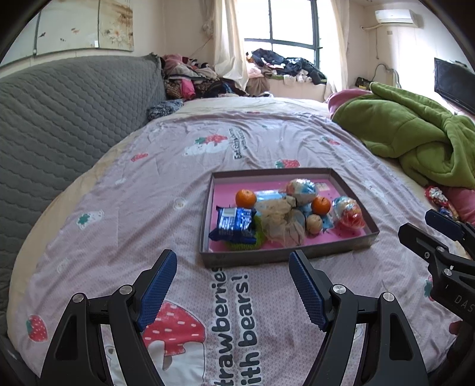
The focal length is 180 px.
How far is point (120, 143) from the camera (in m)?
0.719
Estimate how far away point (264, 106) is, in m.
1.125
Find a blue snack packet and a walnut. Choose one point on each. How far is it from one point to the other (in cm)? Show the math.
Blue snack packet: at (234, 225), depth ≈ 26.6 cm
Walnut: at (314, 224), depth ≈ 27.8 cm
Offset across the image ≈ 12.9 cm
Depth offset = 27.8 - 26.6 = 1.2 cm
Straight-line distance = √(offset across the image² + depth offset²) = √(12.9² + 1.2²) = 13.0 cm
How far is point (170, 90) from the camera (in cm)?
145.9
